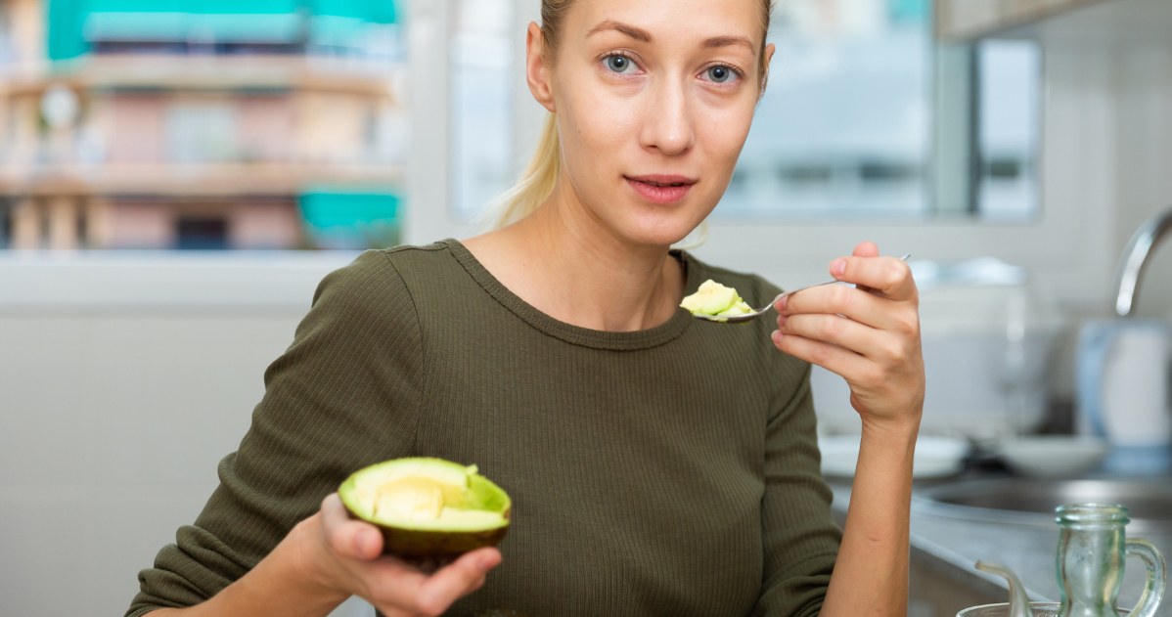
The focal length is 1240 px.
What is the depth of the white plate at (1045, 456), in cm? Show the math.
Endpoints: (999, 454), (1104, 454)
True span ≈ 16.1 cm
Span in pixels = 1104 − 999 = 105 px
Depth = focal length × true span / span in pixels = 1240 × 16.1 / 105 = 190.1 cm
